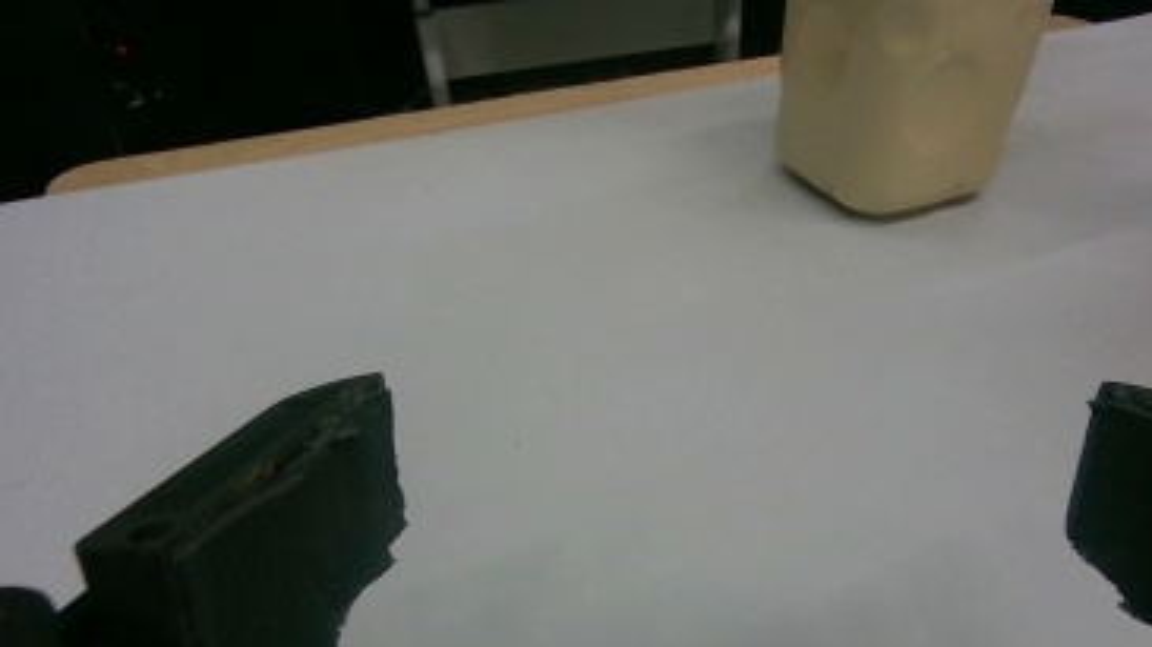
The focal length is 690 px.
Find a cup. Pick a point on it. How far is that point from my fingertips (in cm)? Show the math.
Where the fingertips would meet: pixel (727, 424), depth ≈ 11.4 cm
Cup: pixel (907, 96), depth ≈ 25.8 cm
Ahead = object depth − fingertip depth = 25.8 − 11.4 = 14.4 cm
Right of the fingertips ≈ 8.0 cm
Down from the fingertips ≈ -11.4 cm
Total distance = √(ahead² + right² + down²) = √(14.4² + 8.0² + (-11.4)²) = 20.0 cm
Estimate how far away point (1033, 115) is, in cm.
39.3
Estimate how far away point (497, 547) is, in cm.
17.3
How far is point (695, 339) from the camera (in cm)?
23.7
